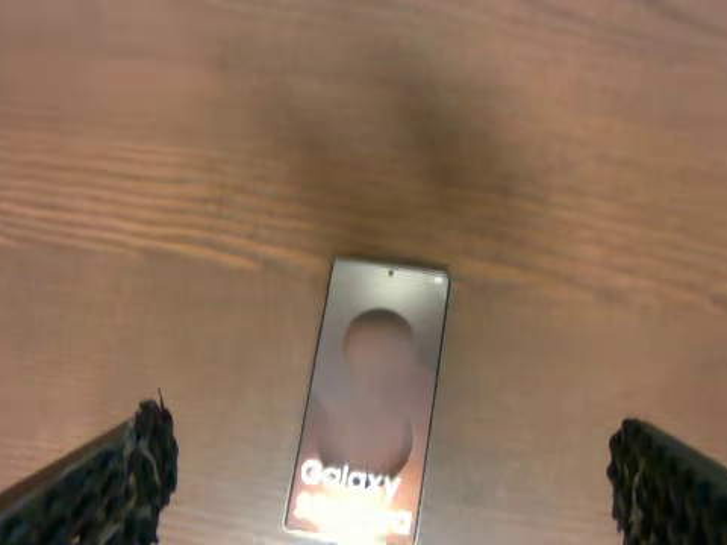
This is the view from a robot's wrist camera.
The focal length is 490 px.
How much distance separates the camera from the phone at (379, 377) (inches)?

11.7

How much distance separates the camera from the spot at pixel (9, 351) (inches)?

12.6

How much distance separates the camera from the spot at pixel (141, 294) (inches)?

12.8

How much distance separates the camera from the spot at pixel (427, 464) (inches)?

11.6

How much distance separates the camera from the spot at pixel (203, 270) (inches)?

12.9

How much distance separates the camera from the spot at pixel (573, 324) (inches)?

12.1

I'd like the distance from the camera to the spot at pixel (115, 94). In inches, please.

14.1

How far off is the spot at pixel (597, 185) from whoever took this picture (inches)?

12.9

